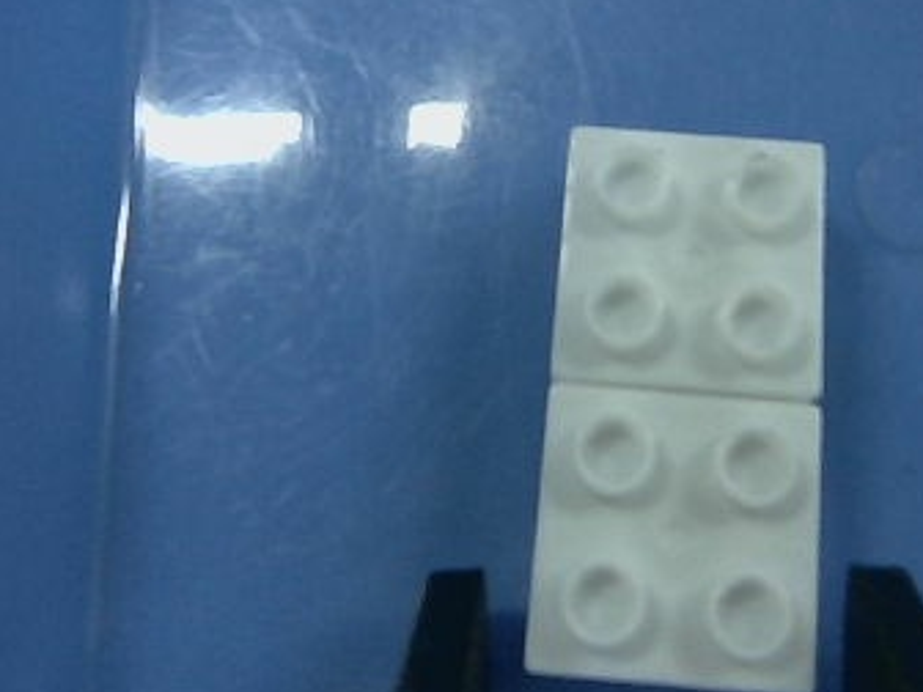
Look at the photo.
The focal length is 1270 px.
### Is the separation between the block seen at [679, 514] and the tool tip below 6.2 centimetres?
1. No
2. Yes
2

